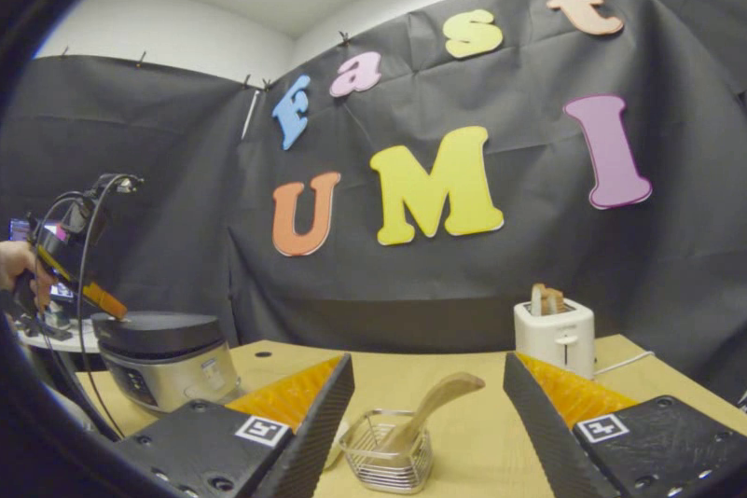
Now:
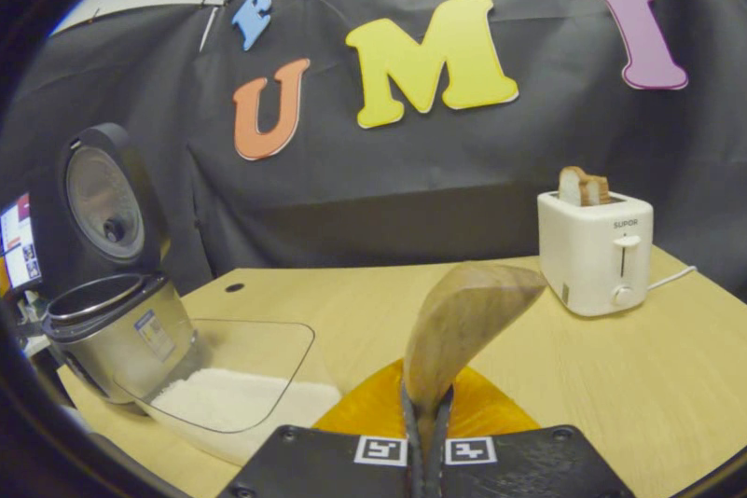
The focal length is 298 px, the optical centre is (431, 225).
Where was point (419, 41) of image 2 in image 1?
[428, 172]
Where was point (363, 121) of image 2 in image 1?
[382, 239]
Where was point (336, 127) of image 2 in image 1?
[360, 239]
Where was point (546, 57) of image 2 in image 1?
[528, 187]
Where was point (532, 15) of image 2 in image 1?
[519, 144]
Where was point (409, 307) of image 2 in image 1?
[405, 387]
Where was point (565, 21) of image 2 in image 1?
[545, 149]
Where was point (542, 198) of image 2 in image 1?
[516, 308]
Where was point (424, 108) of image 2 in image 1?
[430, 233]
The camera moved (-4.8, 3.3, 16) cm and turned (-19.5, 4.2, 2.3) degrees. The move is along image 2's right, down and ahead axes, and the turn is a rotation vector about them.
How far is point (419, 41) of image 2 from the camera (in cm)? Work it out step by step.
Match in image 1: (428, 172)
Lens distortion: too large to triangulate
Estimated depth ≈ 52.4 cm
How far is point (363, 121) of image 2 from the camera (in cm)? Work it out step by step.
Match in image 1: (382, 239)
Lens distortion: too large to triangulate
Estimated depth ≈ 61.4 cm
